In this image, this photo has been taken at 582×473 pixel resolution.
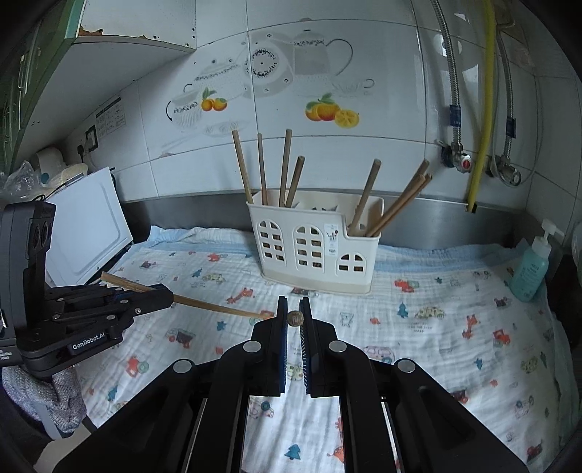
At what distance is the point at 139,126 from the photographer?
435 millimetres

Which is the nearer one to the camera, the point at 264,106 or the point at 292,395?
the point at 292,395

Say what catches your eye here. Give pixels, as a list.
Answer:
- green cabinet (22, 80)
- teal pump bottle (531, 266)
- white appliance (87, 233)
- yellow hose (485, 109)
- wall socket (91, 136)

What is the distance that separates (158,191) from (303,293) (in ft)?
1.605

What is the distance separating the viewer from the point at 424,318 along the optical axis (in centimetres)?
27.5

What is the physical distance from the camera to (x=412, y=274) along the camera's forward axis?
0.361 metres

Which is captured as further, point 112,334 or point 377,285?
point 377,285

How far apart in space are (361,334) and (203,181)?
0.463 m

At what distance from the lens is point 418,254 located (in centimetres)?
40.8

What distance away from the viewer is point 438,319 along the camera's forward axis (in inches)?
10.50

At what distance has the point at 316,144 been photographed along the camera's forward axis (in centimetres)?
39.4

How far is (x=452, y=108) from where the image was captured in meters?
0.256

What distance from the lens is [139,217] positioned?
0.580 metres

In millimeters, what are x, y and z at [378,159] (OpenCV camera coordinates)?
(168, -167, 380)

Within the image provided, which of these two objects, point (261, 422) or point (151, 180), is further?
point (151, 180)

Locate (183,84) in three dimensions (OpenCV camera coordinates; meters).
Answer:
(-0.241, -0.366, 0.362)

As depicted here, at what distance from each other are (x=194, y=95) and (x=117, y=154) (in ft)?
1.148

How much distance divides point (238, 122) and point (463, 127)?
18.04 inches
